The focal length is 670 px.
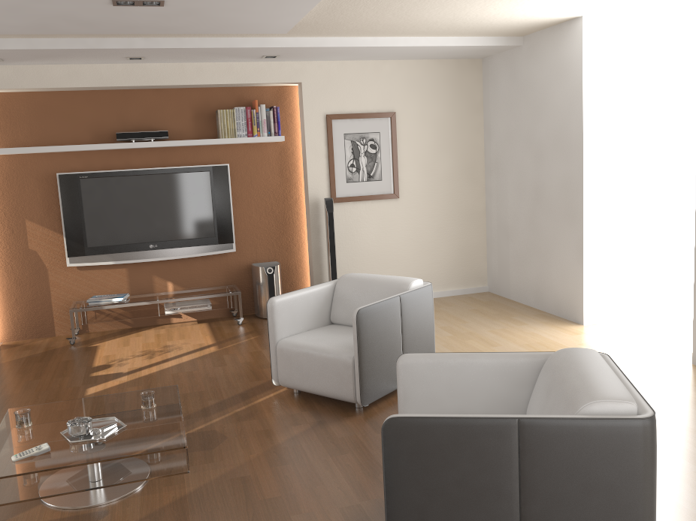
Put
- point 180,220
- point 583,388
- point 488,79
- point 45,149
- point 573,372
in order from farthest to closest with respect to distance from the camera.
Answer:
point 488,79, point 180,220, point 45,149, point 573,372, point 583,388

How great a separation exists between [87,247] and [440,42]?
3.81 m

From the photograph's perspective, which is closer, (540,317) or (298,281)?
(540,317)

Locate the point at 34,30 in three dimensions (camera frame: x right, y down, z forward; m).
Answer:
(-2.10, -1.55, 4.43)

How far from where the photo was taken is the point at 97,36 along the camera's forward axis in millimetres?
5145

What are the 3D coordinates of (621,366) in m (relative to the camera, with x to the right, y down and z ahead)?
(1.91, 0.74, 4.70)

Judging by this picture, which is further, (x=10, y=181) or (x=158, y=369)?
(x=10, y=181)

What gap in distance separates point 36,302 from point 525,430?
540 cm

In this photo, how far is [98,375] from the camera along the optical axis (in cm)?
510

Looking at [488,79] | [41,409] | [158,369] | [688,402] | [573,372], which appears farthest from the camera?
[488,79]

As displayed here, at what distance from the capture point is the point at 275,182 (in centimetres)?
682

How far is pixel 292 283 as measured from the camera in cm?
702

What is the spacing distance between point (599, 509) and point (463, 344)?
3199mm

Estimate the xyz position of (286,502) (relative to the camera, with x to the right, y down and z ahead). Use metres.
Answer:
(-0.28, 1.11, 3.07)

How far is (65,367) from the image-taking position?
5360 millimetres

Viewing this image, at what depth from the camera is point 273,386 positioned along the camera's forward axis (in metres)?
4.64

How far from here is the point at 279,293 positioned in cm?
666

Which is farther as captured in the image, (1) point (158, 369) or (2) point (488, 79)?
(2) point (488, 79)

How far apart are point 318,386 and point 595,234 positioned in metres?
2.94

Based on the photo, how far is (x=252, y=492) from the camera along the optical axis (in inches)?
125

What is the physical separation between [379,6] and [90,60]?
269cm

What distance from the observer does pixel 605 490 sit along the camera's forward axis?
2.23 metres

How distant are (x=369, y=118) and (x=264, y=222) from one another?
1508mm
